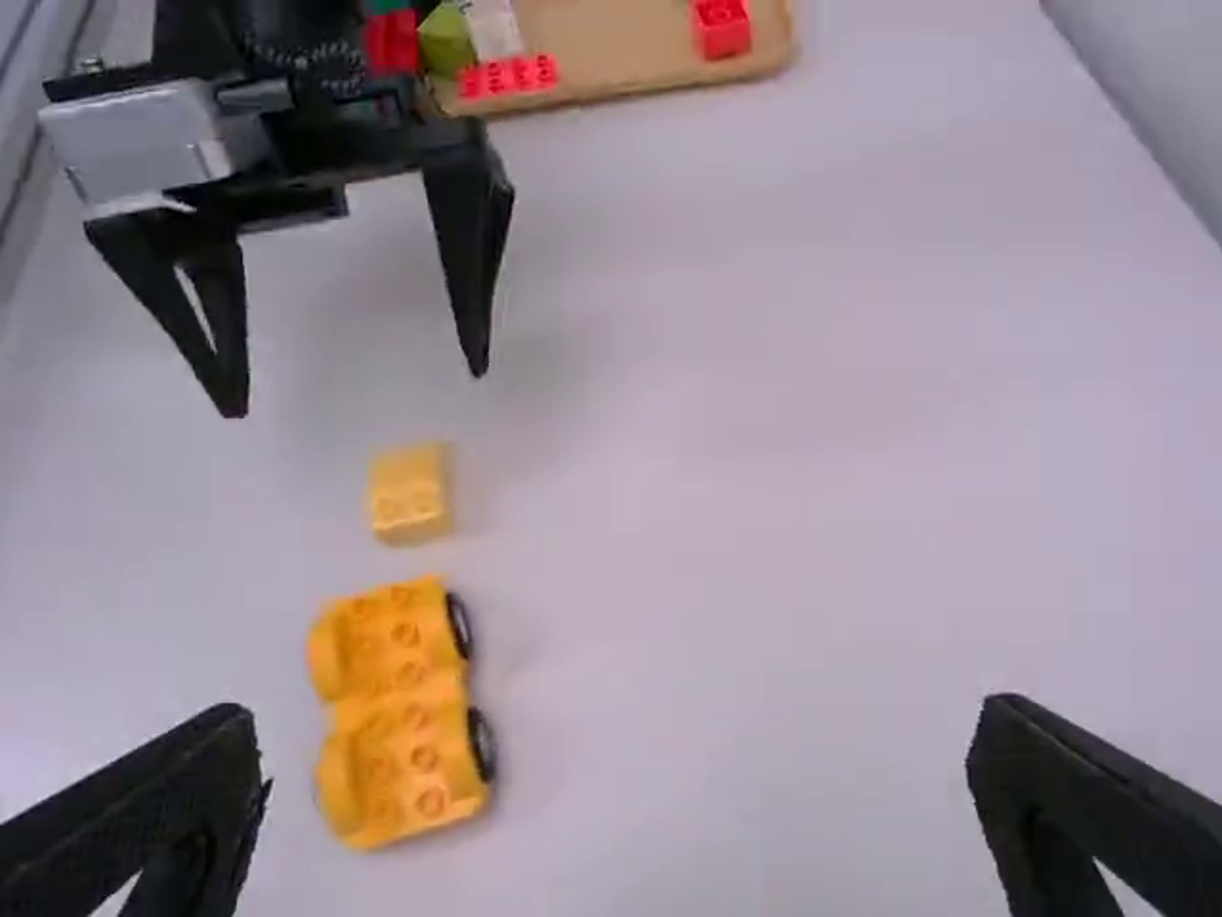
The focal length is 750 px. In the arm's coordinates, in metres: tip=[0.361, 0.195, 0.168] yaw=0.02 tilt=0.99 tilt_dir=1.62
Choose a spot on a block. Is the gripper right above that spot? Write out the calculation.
Block: at (409, 478)
Going straight down, the gripper lands at: (654, 849)
Gap right in the picture ≈ -0.103 m
Gap up in the picture ≈ 0.147 m
Picture right, in the arm's axes = (cos(yaw), sin(yaw)) = (cos(0.02), sin(0.02)) = (1.000, 0.020)
Picture up, in the arm's axes = (-sin(yaw), cos(yaw)) = (-0.020, 1.000)
Move = gap right · picture right + gap up · picture up = -0.103 · (1.000, 0.020) + 0.147 · (-0.020, 1.000) = (-0.106, 0.145) m
Target = tip + move = (0.361, 0.195) + (-0.106, 0.145) = (0.255, 0.340) m
Length of the move = √((-0.106)² + 0.145²) = 0.180 m
Lined up (within 0.02 m)? 0.180 ≥ 0.02, so no
